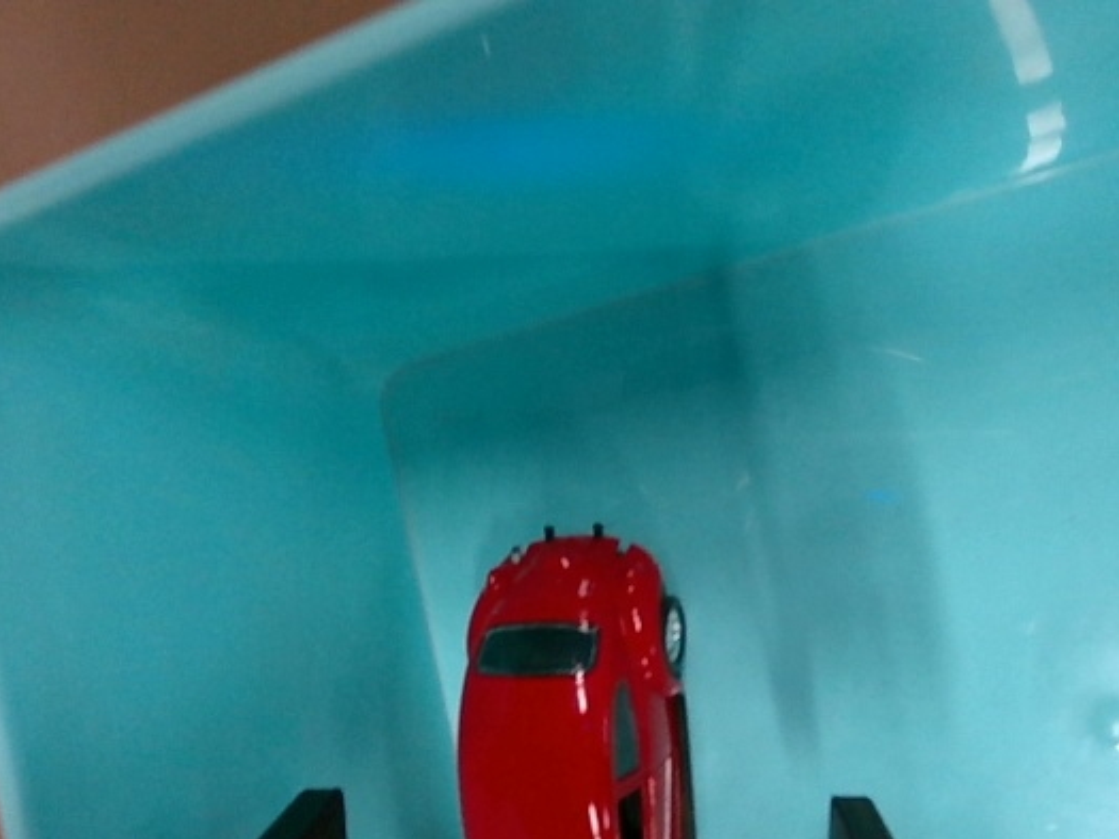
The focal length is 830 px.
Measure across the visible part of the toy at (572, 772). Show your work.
True size ≈ 5.0 cm
Endpoints: (459, 781), (688, 764)
Size in pixels = √((688 - 459)² + (781 - 764)²) = 230 px
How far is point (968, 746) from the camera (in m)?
0.176
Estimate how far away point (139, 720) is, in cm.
13.3
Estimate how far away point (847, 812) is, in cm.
13.7
